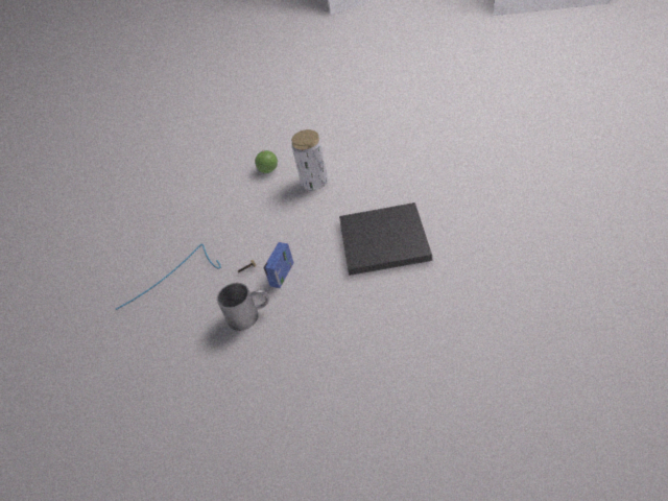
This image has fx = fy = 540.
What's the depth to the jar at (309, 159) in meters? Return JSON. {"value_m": 1.40}
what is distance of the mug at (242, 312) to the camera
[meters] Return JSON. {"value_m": 1.15}
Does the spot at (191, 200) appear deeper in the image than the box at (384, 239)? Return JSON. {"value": true}
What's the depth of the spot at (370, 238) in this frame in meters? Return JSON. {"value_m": 1.29}
